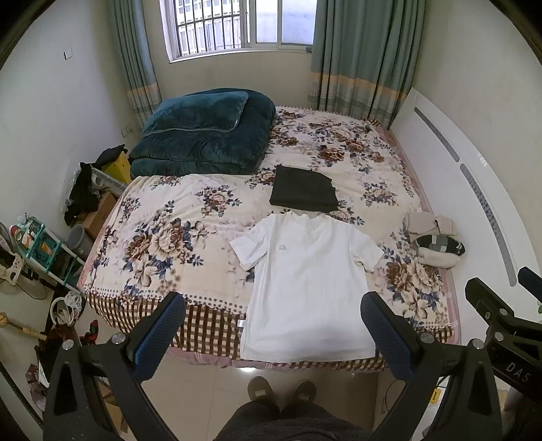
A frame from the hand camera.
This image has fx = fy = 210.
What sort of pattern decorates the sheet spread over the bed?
A floral print
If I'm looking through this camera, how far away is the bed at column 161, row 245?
It's about 82.6 centimeters away.
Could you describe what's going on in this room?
A white long garment is laid out flat on a bed, with a folded dark item just above it and a small stack of folded clothes to the right. A dark blue bundle of bedding sits at the far end near a window with curtains. Various household items are cluttered along the left side, and black gripper parts frame the bottom of the view.
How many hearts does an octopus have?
Three hearts
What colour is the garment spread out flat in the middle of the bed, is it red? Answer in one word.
White
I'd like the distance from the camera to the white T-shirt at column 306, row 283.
Its depth is about 74.2 centimeters.
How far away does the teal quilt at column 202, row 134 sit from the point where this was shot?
Around 114.4 centimeters.
